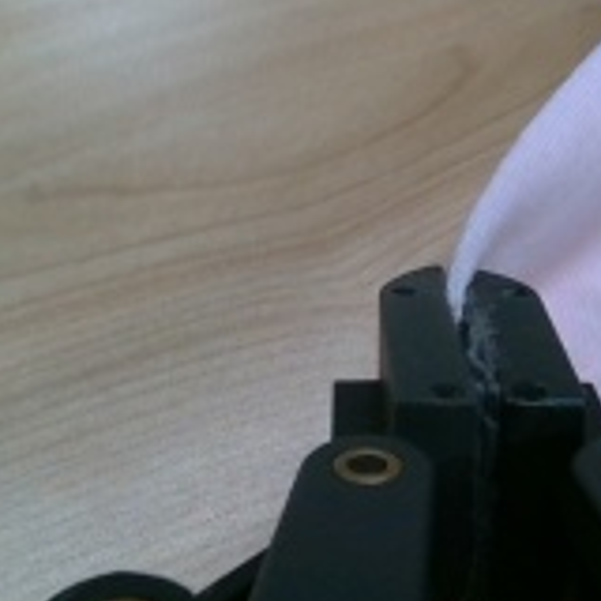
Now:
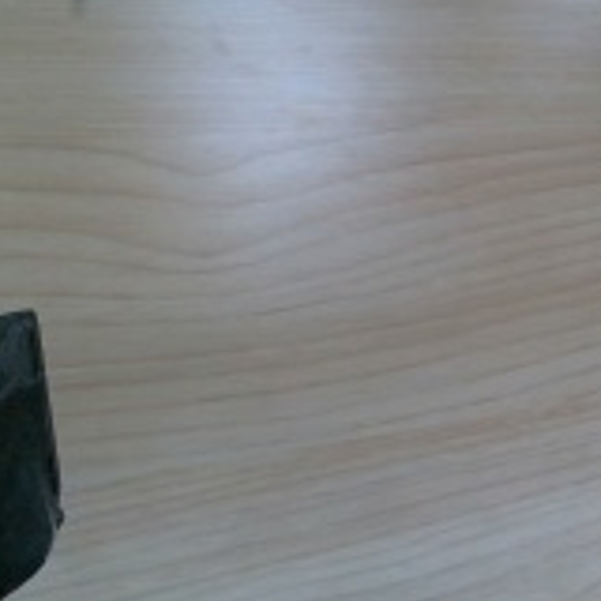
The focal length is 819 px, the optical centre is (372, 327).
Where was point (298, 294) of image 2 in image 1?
out of view
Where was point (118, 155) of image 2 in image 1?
out of view
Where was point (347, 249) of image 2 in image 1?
out of view
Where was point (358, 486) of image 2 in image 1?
out of view
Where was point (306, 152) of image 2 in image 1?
out of view
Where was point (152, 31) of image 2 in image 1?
out of view
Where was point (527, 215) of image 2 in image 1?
out of view
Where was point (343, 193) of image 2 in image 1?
out of view
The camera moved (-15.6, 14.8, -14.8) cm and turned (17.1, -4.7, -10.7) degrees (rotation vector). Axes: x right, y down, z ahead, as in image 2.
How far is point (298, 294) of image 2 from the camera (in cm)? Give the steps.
Same point in image 1: out of view, so can't triangulate
Estimated depth ≈ 16.2 cm
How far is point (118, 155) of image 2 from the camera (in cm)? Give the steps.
Same point in image 1: out of view, so can't triangulate
Estimated depth ≈ 17.9 cm
